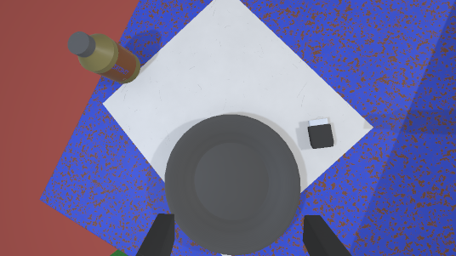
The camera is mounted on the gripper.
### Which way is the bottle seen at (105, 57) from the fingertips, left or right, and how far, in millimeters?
165 left

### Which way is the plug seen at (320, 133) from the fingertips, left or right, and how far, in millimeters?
132 right

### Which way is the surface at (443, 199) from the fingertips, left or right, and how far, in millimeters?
286 right

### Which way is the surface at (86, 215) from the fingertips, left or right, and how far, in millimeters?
225 left

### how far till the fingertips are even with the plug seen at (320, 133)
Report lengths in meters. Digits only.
0.230

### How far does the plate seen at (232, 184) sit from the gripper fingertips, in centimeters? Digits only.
25.2

